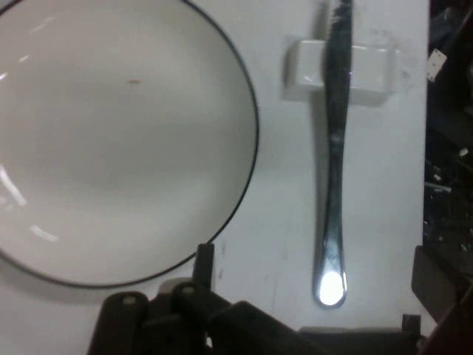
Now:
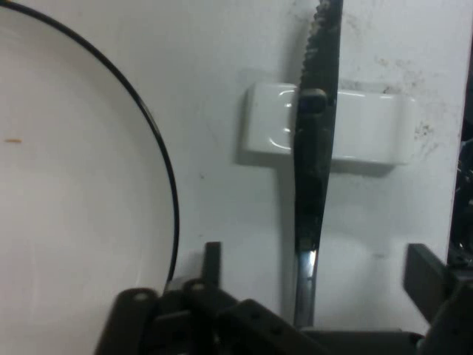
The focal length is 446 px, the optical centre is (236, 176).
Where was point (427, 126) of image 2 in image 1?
[405, 73]
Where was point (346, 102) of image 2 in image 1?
[357, 52]
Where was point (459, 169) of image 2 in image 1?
[426, 105]
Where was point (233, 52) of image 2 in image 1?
[279, 24]
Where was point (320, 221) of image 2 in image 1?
[343, 131]
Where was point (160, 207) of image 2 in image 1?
[234, 127]
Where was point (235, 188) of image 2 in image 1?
[283, 115]
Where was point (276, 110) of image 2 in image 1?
[312, 58]
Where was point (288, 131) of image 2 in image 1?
[320, 72]
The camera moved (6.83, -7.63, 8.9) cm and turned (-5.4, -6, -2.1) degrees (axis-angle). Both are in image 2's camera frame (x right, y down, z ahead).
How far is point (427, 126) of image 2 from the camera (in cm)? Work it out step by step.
In image 1: (405, 73)
Lens distortion: small
Corrected for the turn = (405, 73) rotated by (5.4, 6, 2.1) degrees = (471, 29)
Parallax in y = 29 - 126 = -97 px
Pixels from centre = 29 - 176 = -147 px
Depth = (focal length · move down - pixels from centre · move ahead) / parallax = (446 · (-7.63) - (-147) · 8.9) / (-97) = (-3402.98 - (-1308.3)) / (-97) = -2094.68 / (-97) = 21.6 cm
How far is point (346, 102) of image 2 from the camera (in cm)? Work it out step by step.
In image 1: (357, 52)
Lens distortion: small
Corrected for the turn = (357, 52) rotated by (5.4, 6, 2.1) degrees = (419, 6)
Parallax in y = 6 - 102 = -96 px
Pixels from centre = 6 - 176 = -170 px
Depth = (focal length · move down - pixels from centre · move ahead) / parallax = (446 · (-7.63) - (-170) · 8.9) / (-96) = (-3402.98 - (-1513)) / (-96) = -1889.98 / (-96) = 19.7 cm
